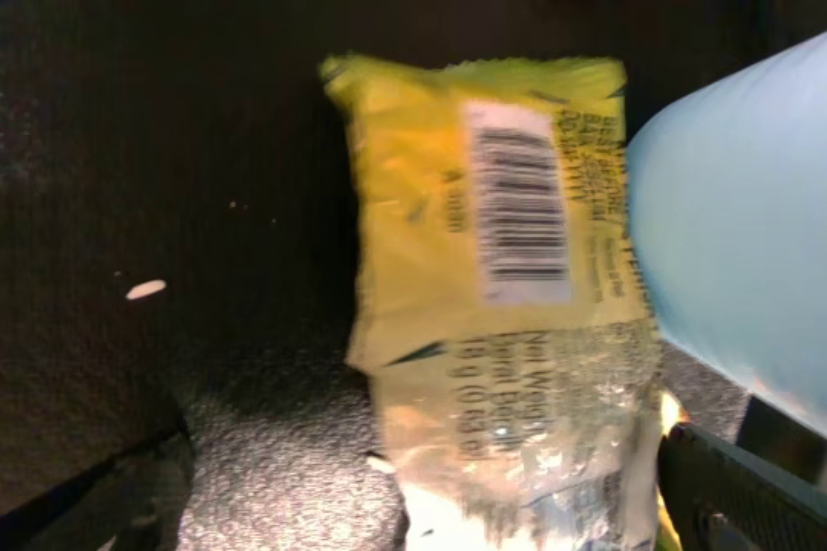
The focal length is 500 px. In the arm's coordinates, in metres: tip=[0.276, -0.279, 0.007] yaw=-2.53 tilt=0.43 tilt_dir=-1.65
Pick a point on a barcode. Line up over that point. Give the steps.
Barcode: pixel (523, 247)
Where the gripper would land: (421, 452)
Offset right in the picture ≈ 0.013 m
Offset up in the picture ≈ 0.040 m
Picture right, in the arm's axes = (cos(yaw), sin(yaw)) = (cos(-2.53), sin(-2.53)) = (-0.819, -0.574)
Picture up, in the arm's axes = (-sin(yaw), cos(yaw)) = (0.574, -0.819)
Move = offset right × picture right + offset up × picture up = 0.013 × (-0.819, -0.574) + 0.040 × (0.574, -0.819) = (0.012, -0.040) m
Target = tip + move = (0.276, -0.279) + (0.012, -0.040) = (0.288, -0.319) m
Length of the move = √(0.012² + (-0.040)²) = 0.042 m
Lined up before the move (within 0.02 m)? 0.042 ≥ 0.02, so no
